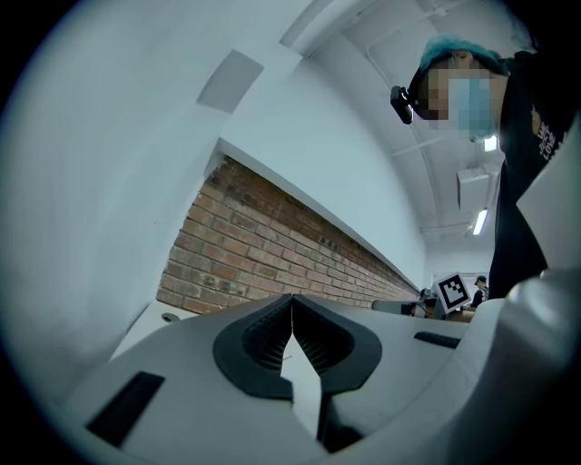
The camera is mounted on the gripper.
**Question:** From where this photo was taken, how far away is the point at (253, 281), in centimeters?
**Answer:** That's 61.2 centimeters.

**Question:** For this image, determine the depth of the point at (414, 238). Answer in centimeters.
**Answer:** Its depth is about 214.2 centimeters.

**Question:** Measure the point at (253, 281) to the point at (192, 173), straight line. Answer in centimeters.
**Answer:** About 51.1 centimeters, straight-line.

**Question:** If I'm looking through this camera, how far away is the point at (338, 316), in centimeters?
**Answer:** Approximately 7.1 centimeters.

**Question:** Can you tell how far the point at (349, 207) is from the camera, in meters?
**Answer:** Its depth is about 0.829 meters.

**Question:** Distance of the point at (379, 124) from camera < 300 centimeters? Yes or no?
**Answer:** Yes.

